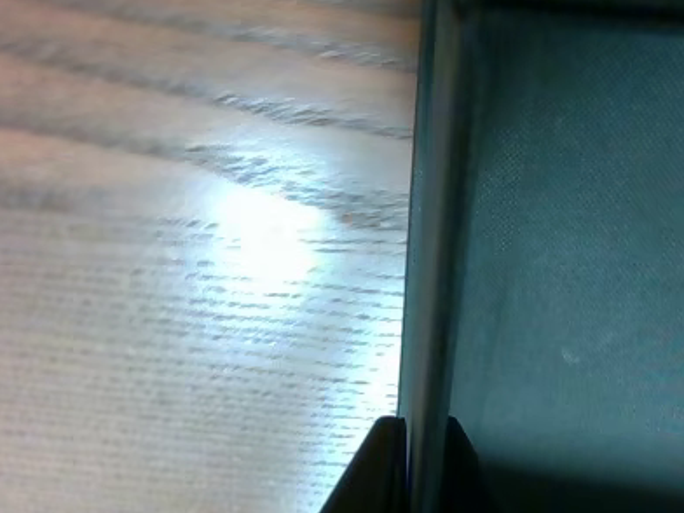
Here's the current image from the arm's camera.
Q1. Need to know the nearer one: the spot at pixel (x=611, y=503) or the spot at pixel (x=318, y=68).
A1. spot at pixel (x=318, y=68)

Q2. Hey, which is nearer the camera, the spot at pixel (x=526, y=187) or the spot at pixel (x=620, y=433)?
A2. spot at pixel (x=526, y=187)

Q3. depth of the spot at pixel (x=107, y=126)
Use centimeters. A rough figure will do.
A3. 13

Q4. Compute the depth of the spot at pixel (x=604, y=330) in camera coordinates. Use centimeters. A rough figure will do.
A4. 13

Q5. Find the distance between the spot at pixel (x=430, y=245) and the camera. Use centimeters. A rough figure will do.
A5. 13

